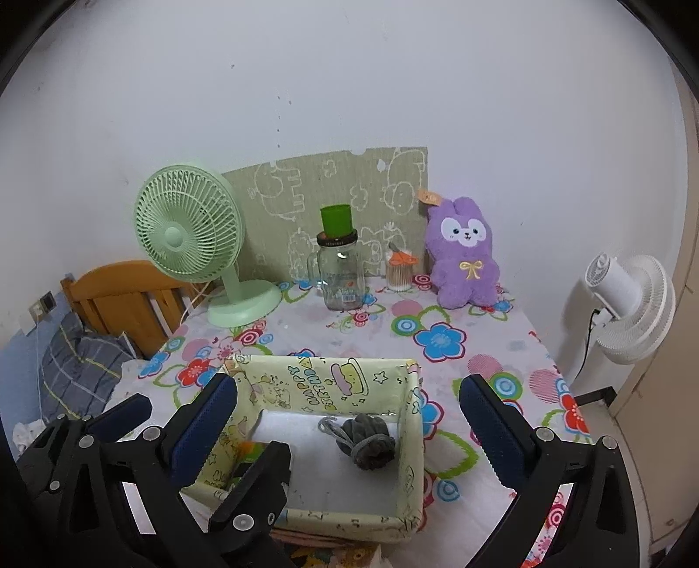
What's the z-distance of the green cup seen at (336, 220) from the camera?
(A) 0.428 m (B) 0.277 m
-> A
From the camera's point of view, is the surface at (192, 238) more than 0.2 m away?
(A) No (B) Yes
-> B
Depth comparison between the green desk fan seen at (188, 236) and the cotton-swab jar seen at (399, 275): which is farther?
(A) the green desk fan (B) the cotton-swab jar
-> B
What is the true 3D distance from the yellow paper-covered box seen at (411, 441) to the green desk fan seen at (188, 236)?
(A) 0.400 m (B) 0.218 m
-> A
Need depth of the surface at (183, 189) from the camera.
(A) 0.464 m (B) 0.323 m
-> B
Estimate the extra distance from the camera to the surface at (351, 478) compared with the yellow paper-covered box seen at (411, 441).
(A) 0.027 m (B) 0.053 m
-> B
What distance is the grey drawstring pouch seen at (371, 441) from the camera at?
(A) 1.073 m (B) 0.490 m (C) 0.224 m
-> C
